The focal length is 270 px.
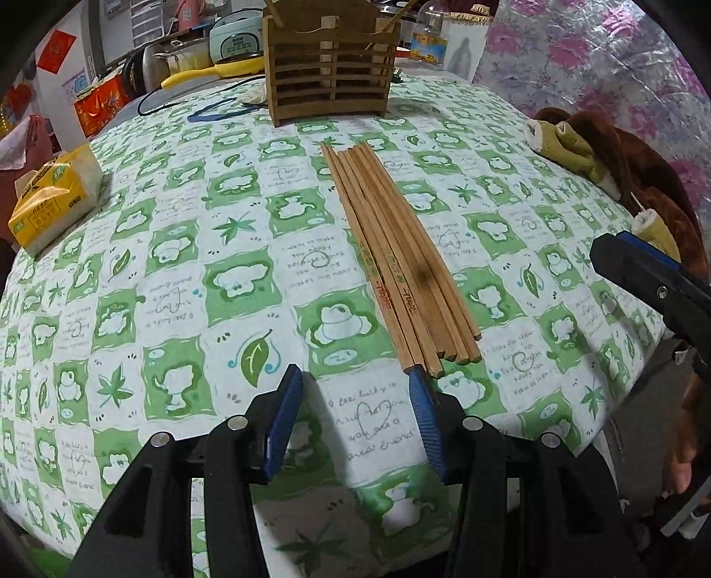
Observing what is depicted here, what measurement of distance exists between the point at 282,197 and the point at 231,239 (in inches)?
2.00

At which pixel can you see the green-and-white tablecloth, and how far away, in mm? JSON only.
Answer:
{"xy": [222, 276], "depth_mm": 148}

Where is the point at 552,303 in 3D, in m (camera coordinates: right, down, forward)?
(0.141, 0.001, 0.161)

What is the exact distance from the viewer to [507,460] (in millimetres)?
63

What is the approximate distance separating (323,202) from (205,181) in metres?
0.111

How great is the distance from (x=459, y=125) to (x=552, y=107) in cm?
29.8

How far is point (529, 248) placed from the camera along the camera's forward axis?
186mm

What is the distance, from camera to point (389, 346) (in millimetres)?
137

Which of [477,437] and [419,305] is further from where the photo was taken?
[419,305]

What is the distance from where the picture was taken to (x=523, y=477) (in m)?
0.060

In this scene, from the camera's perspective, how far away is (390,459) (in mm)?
107

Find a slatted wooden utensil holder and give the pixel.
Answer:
(329, 62)

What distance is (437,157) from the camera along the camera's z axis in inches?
9.39

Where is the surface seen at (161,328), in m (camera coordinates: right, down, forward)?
(-0.112, 0.015, 0.127)

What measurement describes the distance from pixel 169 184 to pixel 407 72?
1.964 ft

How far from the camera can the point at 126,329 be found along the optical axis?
0.402 feet

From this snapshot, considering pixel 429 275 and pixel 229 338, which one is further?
pixel 429 275

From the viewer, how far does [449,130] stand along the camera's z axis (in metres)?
0.283
